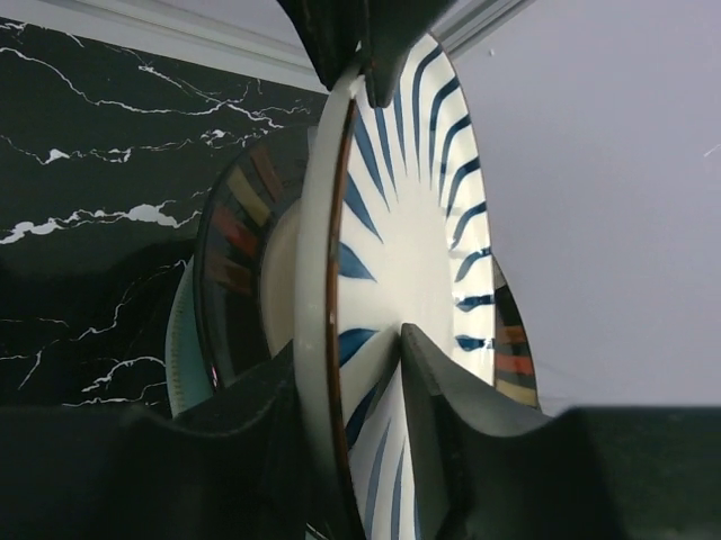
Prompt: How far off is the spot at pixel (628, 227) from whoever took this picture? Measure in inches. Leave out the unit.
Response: 17.6

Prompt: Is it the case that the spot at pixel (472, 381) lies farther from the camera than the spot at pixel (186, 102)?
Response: no

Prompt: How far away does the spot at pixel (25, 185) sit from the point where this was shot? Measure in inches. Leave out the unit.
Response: 8.3

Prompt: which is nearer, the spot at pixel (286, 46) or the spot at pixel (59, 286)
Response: spot at pixel (59, 286)

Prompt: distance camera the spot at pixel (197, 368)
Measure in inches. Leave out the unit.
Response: 7.7

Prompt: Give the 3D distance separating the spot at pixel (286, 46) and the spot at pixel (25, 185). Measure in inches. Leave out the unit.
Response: 11.7

